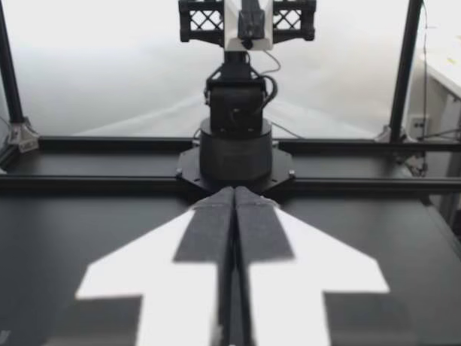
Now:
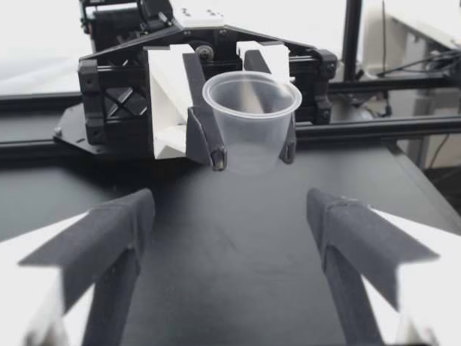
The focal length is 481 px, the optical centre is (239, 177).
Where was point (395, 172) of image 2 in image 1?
[424, 220]
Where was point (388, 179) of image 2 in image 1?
[419, 225]
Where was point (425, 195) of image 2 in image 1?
[445, 239]
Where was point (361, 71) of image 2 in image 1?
[404, 135]
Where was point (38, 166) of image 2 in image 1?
[164, 196]
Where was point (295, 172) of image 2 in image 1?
[350, 215]
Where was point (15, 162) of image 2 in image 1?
[147, 192]
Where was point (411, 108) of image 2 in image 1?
[446, 159]
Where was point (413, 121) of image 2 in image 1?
[442, 181]
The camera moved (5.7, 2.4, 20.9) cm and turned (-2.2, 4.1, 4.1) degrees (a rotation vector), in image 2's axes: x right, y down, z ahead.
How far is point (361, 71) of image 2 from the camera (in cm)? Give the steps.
In image 1: (404, 135)
Lens distortion: small
Without the rotation = (404, 135) rotated by (2.2, -4.1, -4.1) degrees = (363, 107)
Disparity in y = 107 − 71 = 36 px
Pixels from centre = 107 − 177 = -70 px
Depth = (focal length × move down − pixels from centre × move ahead) ÷ disparity = (481 × 2.4 − (-70) × 20.9) ÷ 36 = (1154.4 − (-1463)) ÷ 36 = 2617.4 ÷ 36 = 72.7 cm
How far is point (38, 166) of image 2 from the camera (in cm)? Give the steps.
In image 1: (164, 196)
Lens distortion: small
Without the rotation = (164, 196) rotated by (2.2, -4.1, -4.1) degrees = (129, 184)
Disparity in x = 129 − 38 = 91 px
Pixels from centre = 129 − 239 = -110 px
Depth = (focal length × move right − pixels from centre × move ahead) ÷ disparity = (481 × 5.7 − (-110) × 20.9) ÷ 91 = (2741.7 − (-2299)) ÷ 91 = 5040.7 ÷ 91 = 55.4 cm
